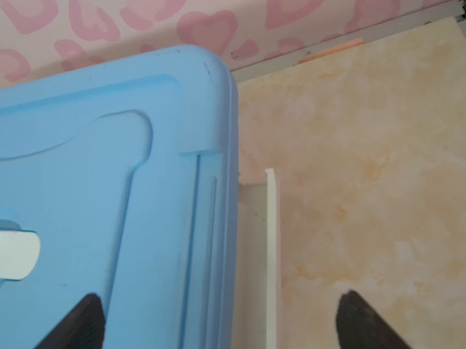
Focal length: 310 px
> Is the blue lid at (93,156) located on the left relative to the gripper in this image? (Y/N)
Y
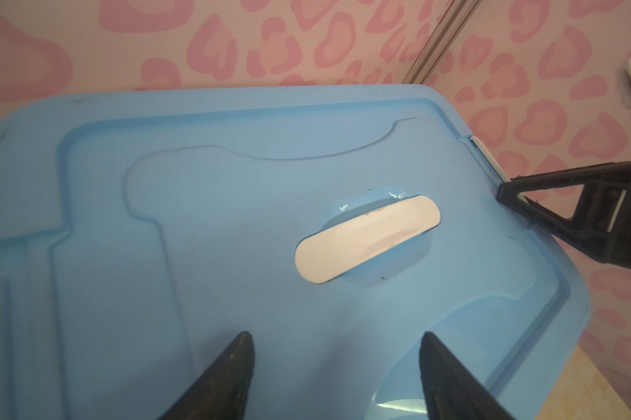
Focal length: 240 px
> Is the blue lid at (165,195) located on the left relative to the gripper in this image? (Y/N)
Y
